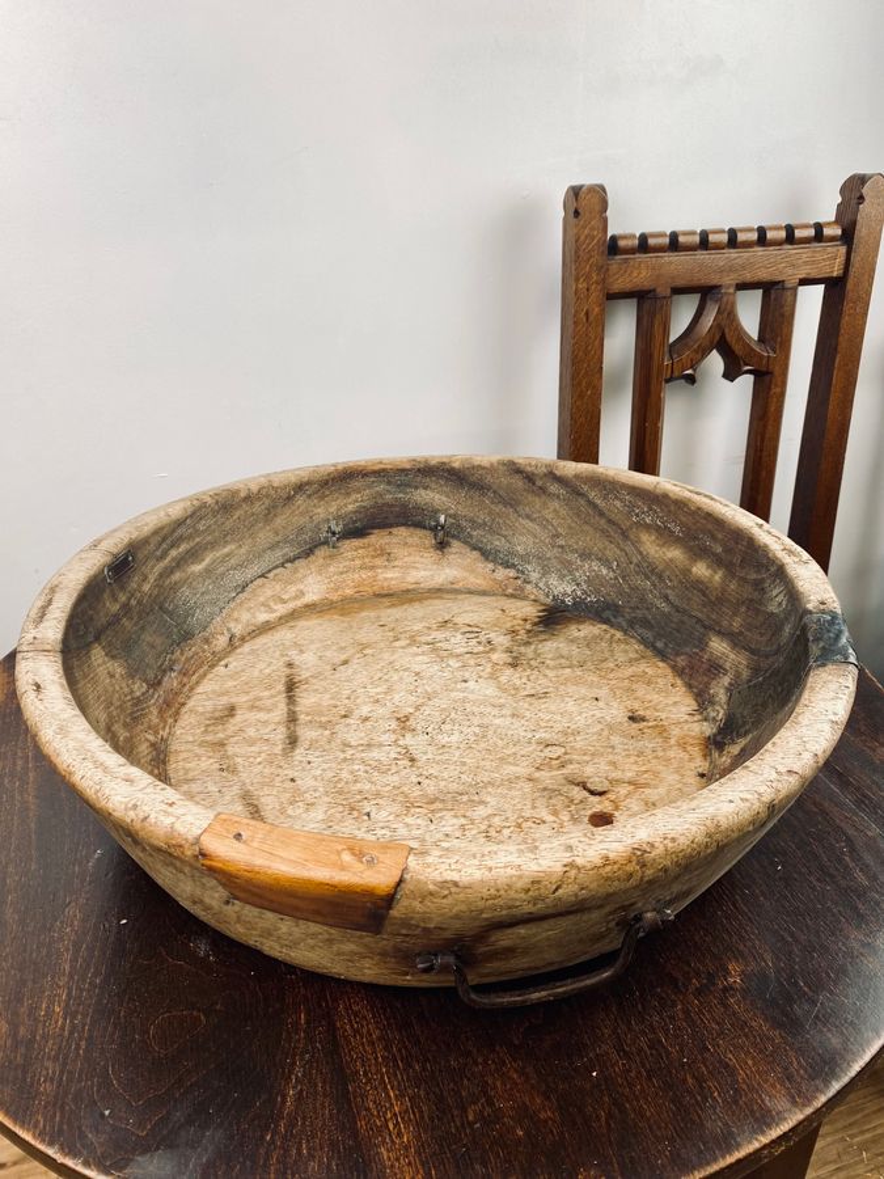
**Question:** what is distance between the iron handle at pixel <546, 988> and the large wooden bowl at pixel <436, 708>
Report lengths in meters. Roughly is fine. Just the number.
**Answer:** 0.28

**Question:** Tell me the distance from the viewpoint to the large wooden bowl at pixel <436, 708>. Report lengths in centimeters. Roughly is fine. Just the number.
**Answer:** 85

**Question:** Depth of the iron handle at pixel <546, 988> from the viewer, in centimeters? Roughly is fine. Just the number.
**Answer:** 60

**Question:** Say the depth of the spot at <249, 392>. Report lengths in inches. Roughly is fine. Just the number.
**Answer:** 44

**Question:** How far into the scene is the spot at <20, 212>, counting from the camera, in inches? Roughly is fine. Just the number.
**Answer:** 39

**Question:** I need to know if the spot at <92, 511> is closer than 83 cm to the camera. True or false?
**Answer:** False.

